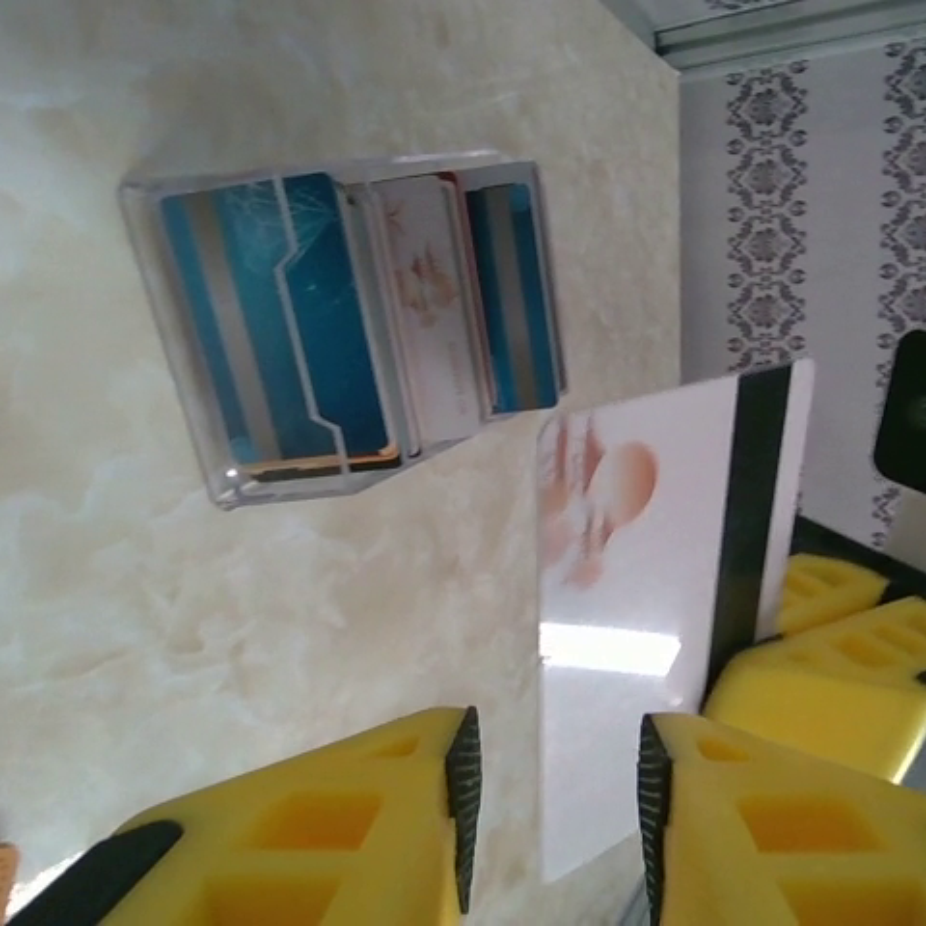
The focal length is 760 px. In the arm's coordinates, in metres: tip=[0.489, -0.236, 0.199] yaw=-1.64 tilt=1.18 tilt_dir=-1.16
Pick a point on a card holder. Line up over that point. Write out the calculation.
Card holder: at (355, 313)
Going straight down, the gripper lands: left of the image
Offset right in the image ≈ 0.100 m
Offset up in the image ≈ 0.080 m
Image right, in the arm's axes = (cos(yaw), sin(yaw)) = (cos(-1.64), sin(-1.64)) = (-0.069, -0.998)
Image up, in the arm's axes = (-sin(yaw), cos(yaw)) = (0.998, -0.069)
Move = offset right × image right + offset up × image up = 0.100 × (-0.069, -0.998) + 0.080 × (0.998, -0.069) = (0.073, -0.105) m
Target = tip + move = (0.489, -0.236) + (0.073, -0.105) = (0.562, -0.341) m
Length of the move = √(0.073² + (-0.105)²) = 0.128 m
Lined up already (within 0.02 m)? 0.128 ≥ 0.02, so no
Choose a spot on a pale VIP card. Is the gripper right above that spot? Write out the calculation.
Pale VIP card: at (427, 280)
Going straight down, the gripper lands: left of the image
Offset right in the image ≈ 0.135 m
Offset up in the image ≈ 0.097 m
Image right, in the arm's axes = (cos(yaw), sin(yaw)) = (cos(-1.64), sin(-1.64)) = (-0.069, -0.998)
Image up, in the arm's axes = (-sin(yaw), cos(yaw)) = (0.998, -0.069)
Move = offset right × image right + offset up × image up = 0.135 × (-0.069, -0.998) + 0.097 × (0.998, -0.069) = (0.087, -0.141) m
Target = tip + move = (0.489, -0.236) + (0.087, -0.141) = (0.576, -0.377) m
Length of the move = √(0.087² + (-0.141)²) = 0.166 m
Lined up (within 0.02 m)? 0.166 ≥ 0.02, so no
